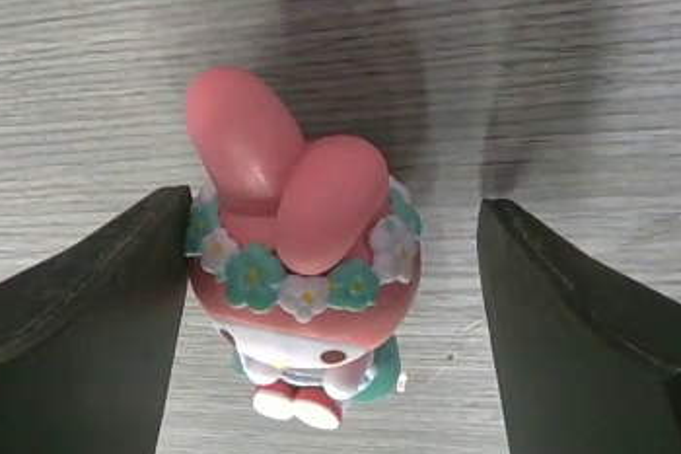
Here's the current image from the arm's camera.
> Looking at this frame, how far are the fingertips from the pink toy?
28 mm
